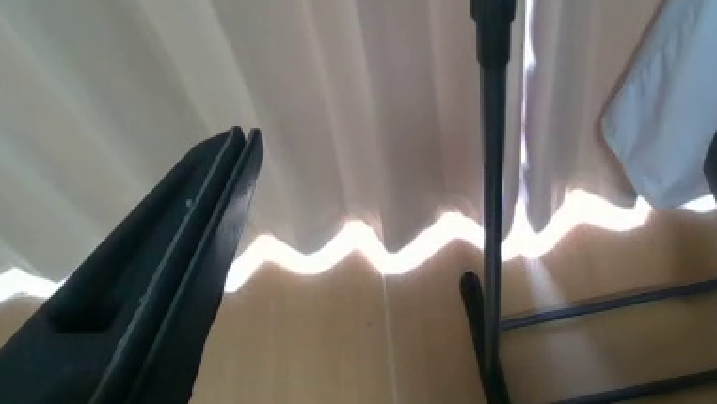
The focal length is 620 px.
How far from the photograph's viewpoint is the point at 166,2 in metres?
0.779

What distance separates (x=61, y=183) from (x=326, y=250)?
48.2cm

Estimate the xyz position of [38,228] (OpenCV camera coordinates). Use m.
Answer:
(-0.554, 0.044, 1.155)

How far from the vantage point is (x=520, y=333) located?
108.2 centimetres

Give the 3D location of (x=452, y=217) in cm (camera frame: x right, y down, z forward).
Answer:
(18.8, 2.8, 121.9)

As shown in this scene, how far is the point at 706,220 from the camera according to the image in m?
1.118

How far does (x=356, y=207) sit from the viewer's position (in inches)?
47.36

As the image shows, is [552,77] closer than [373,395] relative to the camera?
Yes

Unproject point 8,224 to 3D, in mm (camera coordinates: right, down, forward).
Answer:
(-594, 36, 1137)

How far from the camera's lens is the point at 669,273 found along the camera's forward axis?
1.077 m

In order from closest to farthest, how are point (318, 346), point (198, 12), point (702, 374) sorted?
point (198, 12), point (702, 374), point (318, 346)

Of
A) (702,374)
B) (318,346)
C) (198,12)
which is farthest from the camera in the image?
(318,346)

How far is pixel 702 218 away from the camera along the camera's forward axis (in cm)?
111.9

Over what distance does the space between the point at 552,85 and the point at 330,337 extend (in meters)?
0.620

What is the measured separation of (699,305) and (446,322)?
452 millimetres

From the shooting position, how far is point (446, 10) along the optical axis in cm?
80.5

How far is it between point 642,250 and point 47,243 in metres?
1.097

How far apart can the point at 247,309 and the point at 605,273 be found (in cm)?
68.7

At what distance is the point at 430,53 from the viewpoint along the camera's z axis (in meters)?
0.886

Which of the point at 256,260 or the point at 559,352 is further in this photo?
the point at 256,260

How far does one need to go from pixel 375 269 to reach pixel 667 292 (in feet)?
1.800

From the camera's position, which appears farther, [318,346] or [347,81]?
[318,346]

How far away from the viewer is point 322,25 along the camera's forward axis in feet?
2.696
